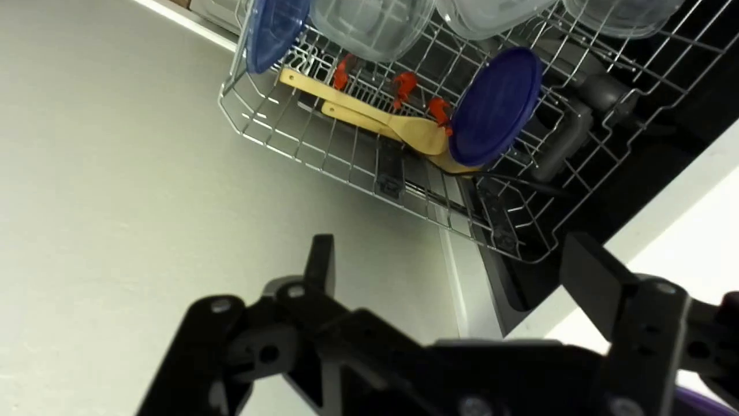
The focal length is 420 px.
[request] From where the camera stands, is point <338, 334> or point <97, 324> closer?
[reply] point <338, 334>
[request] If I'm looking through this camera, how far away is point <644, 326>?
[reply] approx. 0.09 meters
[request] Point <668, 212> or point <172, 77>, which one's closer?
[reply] point <668, 212>
